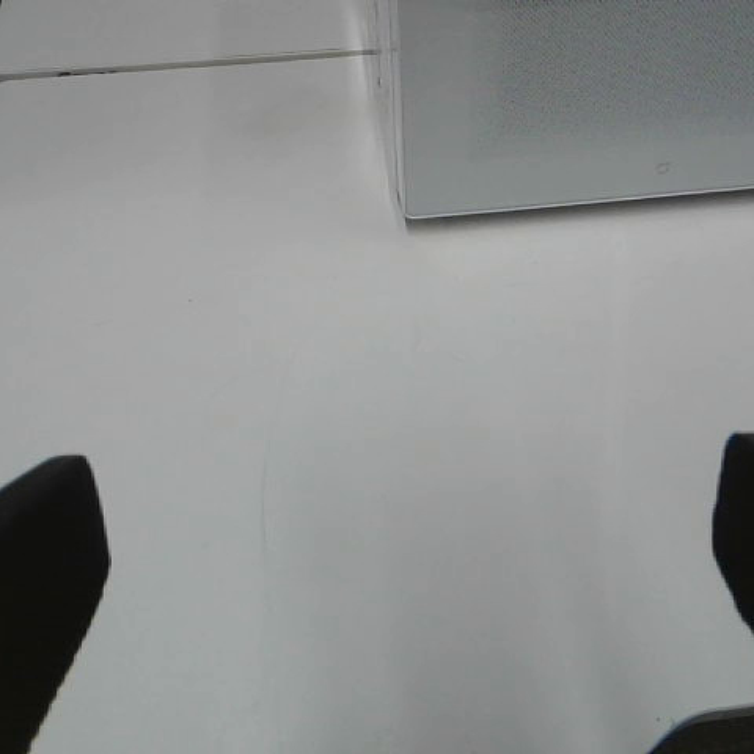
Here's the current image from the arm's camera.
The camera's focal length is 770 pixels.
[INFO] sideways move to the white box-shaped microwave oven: right 7 cm
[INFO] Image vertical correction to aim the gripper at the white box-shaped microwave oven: up
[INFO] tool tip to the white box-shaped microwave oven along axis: 39 cm
